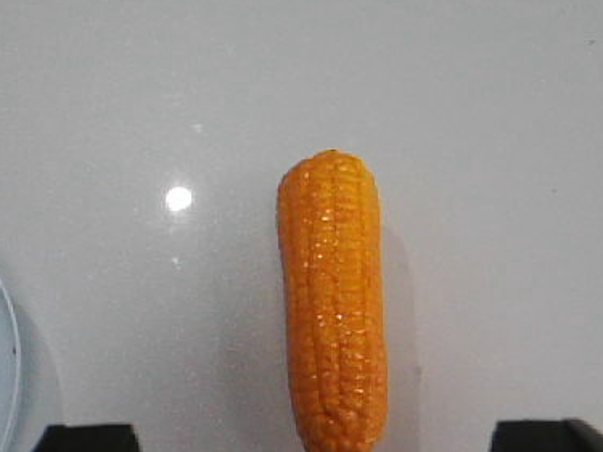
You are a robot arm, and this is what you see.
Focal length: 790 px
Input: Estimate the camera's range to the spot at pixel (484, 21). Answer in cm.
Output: About 40.9 cm.
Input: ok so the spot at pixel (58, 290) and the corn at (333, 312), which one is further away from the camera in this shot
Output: The spot at pixel (58, 290).
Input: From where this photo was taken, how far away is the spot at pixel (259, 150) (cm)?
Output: About 39.0 cm.
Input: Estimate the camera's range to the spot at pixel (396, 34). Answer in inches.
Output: About 16.2 in.
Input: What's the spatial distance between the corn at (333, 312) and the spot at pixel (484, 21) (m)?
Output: About 0.190 m.
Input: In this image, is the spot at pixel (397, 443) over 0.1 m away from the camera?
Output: Yes.
